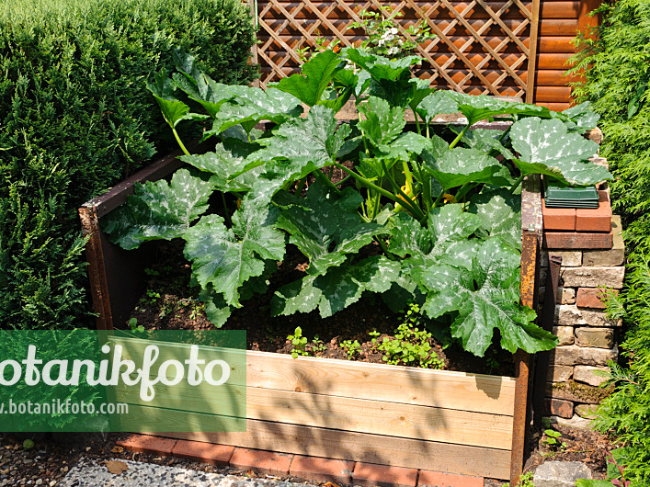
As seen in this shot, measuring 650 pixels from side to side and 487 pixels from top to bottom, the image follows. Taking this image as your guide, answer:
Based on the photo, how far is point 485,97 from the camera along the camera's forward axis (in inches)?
115

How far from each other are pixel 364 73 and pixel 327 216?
881 millimetres

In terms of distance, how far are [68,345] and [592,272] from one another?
2.08m

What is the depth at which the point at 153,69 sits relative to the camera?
2937 mm

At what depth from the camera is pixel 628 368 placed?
251 cm

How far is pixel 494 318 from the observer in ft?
7.30

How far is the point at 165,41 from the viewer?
118 inches

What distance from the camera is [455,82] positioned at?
5.72m

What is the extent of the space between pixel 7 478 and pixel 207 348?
0.90 m

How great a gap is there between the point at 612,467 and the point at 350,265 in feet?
4.03

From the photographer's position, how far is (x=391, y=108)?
2731 millimetres

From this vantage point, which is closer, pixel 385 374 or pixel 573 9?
pixel 385 374

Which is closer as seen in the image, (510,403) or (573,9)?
(510,403)

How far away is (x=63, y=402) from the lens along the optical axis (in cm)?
256

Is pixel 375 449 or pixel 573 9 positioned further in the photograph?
pixel 573 9

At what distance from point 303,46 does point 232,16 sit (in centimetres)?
232

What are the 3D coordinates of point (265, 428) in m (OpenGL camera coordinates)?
(-0.24, -0.76, -2.58)

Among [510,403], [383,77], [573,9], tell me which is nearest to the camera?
[510,403]

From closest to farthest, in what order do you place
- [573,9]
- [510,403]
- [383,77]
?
[510,403] → [383,77] → [573,9]

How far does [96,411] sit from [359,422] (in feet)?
3.69

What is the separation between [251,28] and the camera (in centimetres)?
403

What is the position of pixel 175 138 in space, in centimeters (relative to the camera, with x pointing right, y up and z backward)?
(-75, 53, -320)

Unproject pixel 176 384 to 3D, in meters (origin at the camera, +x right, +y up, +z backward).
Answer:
(-0.61, -0.58, -2.63)
